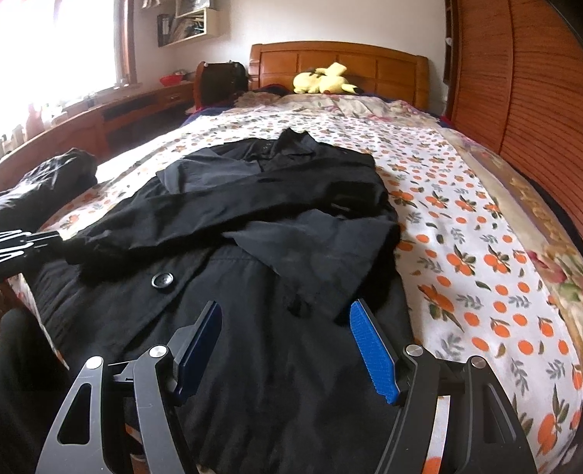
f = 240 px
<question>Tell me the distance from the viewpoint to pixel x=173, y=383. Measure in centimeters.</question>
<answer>5.9 cm</answer>
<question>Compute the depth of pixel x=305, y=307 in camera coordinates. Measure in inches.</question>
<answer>7.1 in</answer>
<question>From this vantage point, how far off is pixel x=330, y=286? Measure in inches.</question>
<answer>6.9 in</answer>
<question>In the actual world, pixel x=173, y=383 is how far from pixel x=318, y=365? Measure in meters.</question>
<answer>0.108 m</answer>
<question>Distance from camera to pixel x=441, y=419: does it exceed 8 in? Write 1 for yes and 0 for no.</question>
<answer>0</answer>
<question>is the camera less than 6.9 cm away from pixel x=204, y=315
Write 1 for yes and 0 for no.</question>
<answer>0</answer>
